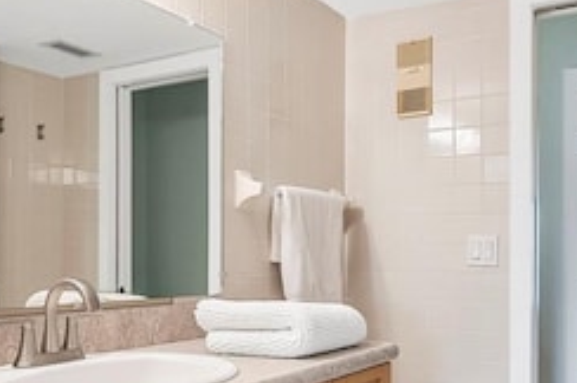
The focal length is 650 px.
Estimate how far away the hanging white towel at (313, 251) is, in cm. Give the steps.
Edges: (309, 188), (307, 301)
Physical size ≈ 38.8 cm
Size in pixels = √((309 - 307)² + (301 - 188)²) = 113 px
Depth = focal length × physical size / size in pixels = 650 × 38.8 / 113 = 223.2 cm
